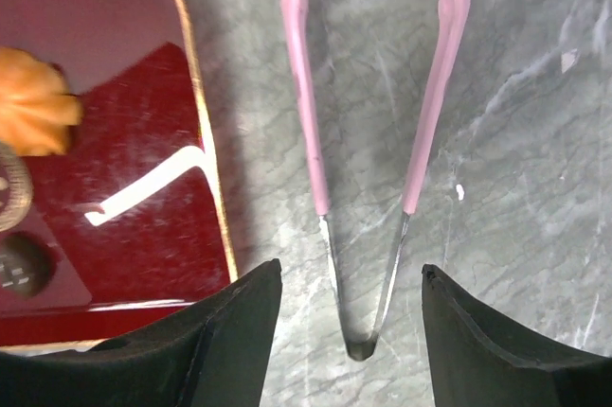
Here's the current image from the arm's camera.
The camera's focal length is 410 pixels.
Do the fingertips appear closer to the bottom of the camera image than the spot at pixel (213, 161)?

Yes.

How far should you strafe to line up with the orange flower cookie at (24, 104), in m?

From here, 0.133 meters to the left.

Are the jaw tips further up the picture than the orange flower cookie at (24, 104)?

No.

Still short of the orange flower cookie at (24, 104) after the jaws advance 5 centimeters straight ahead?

yes

